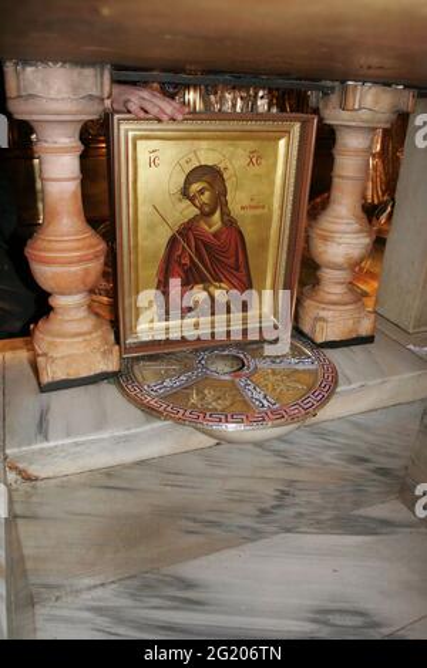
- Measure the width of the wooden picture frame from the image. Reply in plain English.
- 0.42 metres
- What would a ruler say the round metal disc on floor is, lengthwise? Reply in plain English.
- I'd guess 0.43 metres.
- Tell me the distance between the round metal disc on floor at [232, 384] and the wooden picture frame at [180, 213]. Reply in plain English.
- About 0.35 metres.
